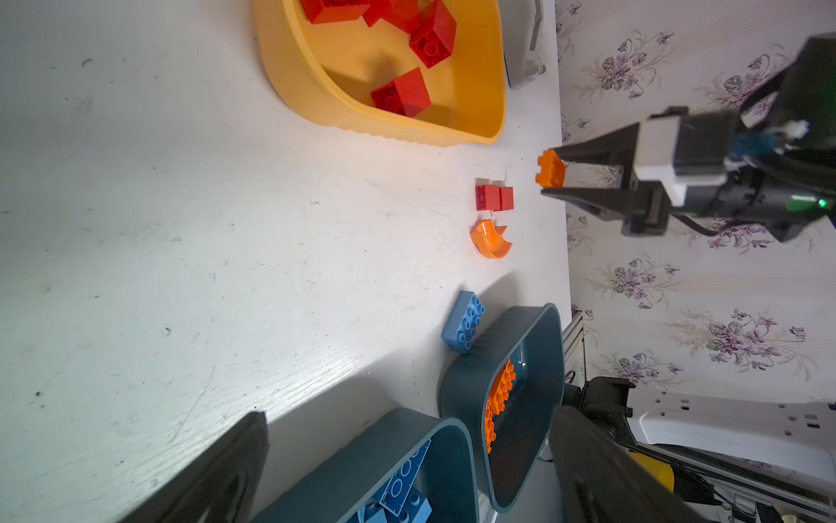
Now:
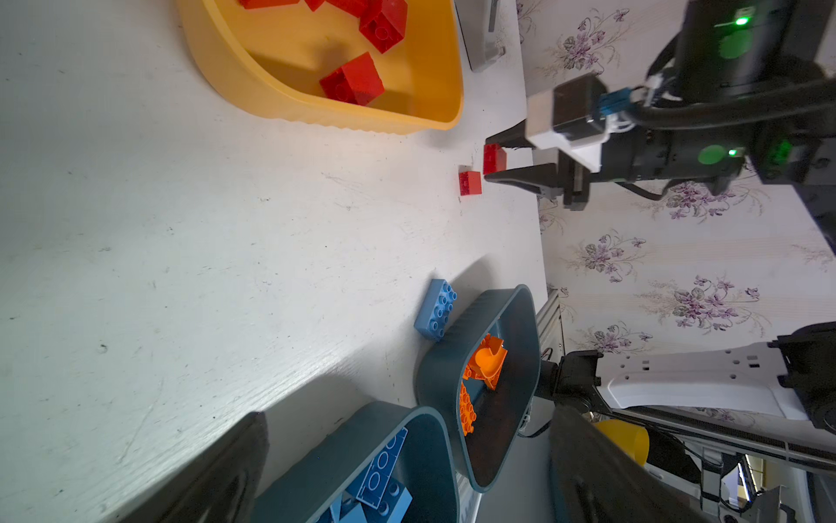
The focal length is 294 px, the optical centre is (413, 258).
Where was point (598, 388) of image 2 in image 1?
[628, 420]
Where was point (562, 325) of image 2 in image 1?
[585, 348]
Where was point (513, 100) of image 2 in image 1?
[548, 117]
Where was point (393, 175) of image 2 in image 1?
[431, 186]
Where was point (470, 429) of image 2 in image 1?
[490, 446]
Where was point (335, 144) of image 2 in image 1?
[380, 152]
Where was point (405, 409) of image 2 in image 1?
[431, 419]
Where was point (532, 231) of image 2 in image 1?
[560, 250]
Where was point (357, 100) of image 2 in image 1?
[405, 112]
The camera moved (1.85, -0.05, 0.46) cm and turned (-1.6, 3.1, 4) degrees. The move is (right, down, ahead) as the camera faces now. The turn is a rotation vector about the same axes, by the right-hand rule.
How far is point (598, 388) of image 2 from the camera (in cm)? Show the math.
Same point in image 1: (628, 420)
Lens distortion: small, but non-square pixels can throw off triangulation
Estimated depth ≈ 43.3 cm
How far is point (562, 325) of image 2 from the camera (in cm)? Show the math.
Same point in image 1: (585, 348)
Lens distortion: small
With the camera's turn undone = (585, 348) rotated by (1.6, -3.1, -4) degrees = (568, 325)
Parallax in x = 568 − 562 = 6 px, too small to triangulate
Estimated depth ≈ 83.3 cm
